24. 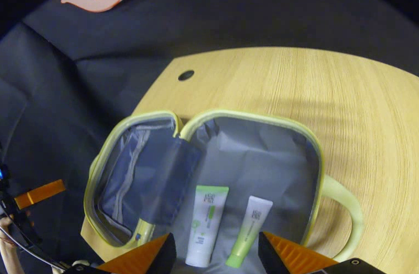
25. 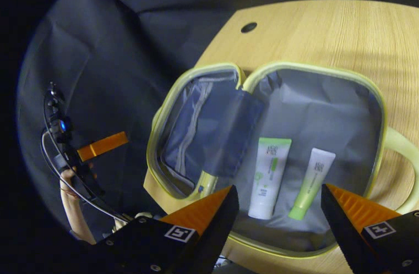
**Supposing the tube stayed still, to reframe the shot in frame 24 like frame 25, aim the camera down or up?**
Down

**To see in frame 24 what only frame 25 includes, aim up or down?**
Down

